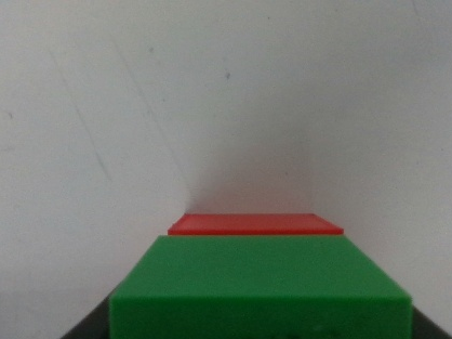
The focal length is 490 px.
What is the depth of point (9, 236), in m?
0.186
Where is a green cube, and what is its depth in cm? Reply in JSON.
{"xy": [263, 309], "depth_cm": 9.1}
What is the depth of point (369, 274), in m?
0.106
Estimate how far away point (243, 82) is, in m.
0.182
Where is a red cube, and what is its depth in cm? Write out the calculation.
Position in the image: (254, 225)
Edges: (173, 224), (334, 224)
Size in the image = 334 - 173 = 161 px
Actual size ≈ 5.8 cm
Depth = focal length · actual size / size in the image = 490 · 5.8 / 161 = 17.7 cm
